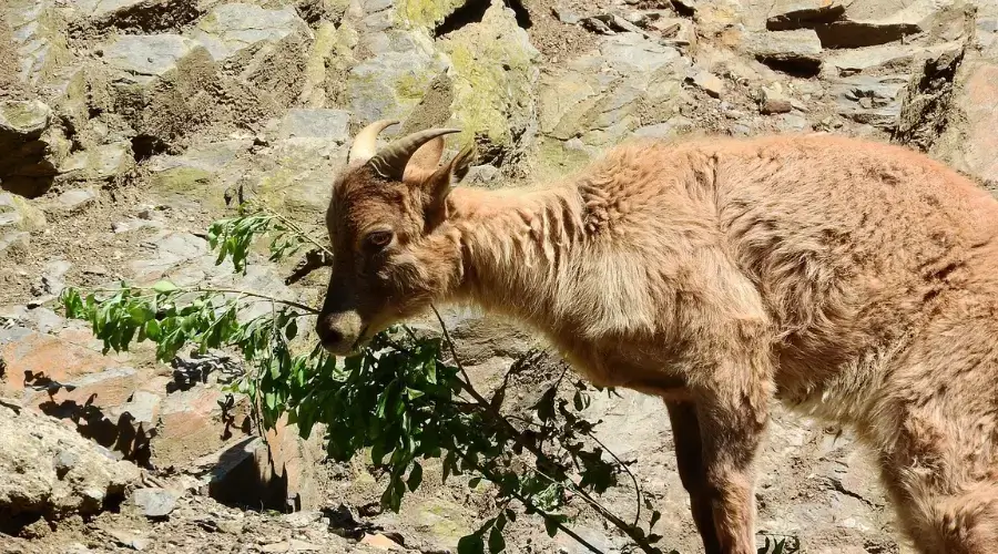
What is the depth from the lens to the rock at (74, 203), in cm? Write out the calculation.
Opposite edges: (44, 211), (97, 192)
Physical size across the view ≈ 39.2 cm
Apparent size = √((97 - 44)² + (211 - 192)²) = 56 px
Focal length ≈ 2180 px
Depth = focal length · physical size / apparent size = 2180 · 39.2 / 56 = 1526.0 cm
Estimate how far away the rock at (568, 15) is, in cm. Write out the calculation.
Opposite edges: (550, 7), (581, 18)
Physical size across the view ≈ 30.1 cm
Apparent size = √((581 - 550)² + (18 - 7)²) = 33 px
Depth = focal length · physical size / apparent size = 2180 · 30.1 / 33 = 1988.4 cm
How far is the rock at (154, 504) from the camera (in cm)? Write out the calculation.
Opposite edges: (130, 501), (177, 503)
Physical size across the view ≈ 24.4 cm
Apparent size = √((177 - 130)² + (503 - 501)²) = 47 px
Depth = focal length · physical size / apparent size = 2180 · 24.4 / 47 = 1131.7 cm
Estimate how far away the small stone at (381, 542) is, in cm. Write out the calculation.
Opposite edges: (361, 538), (402, 548)
Physical size across the view ≈ 23.8 cm
Apparent size = √((402 - 361)² + (548 - 538)²) = 42 px
Depth = focal length · physical size / apparent size = 2180 · 23.8 / 42 = 1235.3 cm
